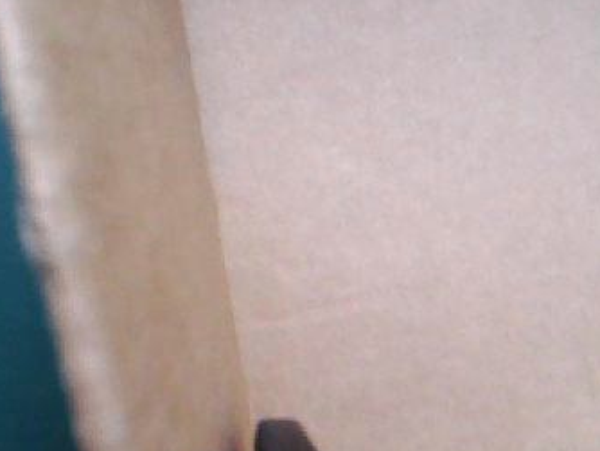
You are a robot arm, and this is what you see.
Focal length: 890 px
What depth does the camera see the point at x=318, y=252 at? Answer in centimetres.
approx. 16.4 cm
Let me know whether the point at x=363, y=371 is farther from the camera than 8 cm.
yes
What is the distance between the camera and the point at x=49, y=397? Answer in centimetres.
approx. 16.5 cm
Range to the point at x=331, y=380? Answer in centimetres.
approx. 16.5 cm
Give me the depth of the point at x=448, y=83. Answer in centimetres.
approx. 16.3 cm
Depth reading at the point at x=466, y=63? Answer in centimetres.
approx. 16.2 cm
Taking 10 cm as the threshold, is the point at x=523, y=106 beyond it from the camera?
yes
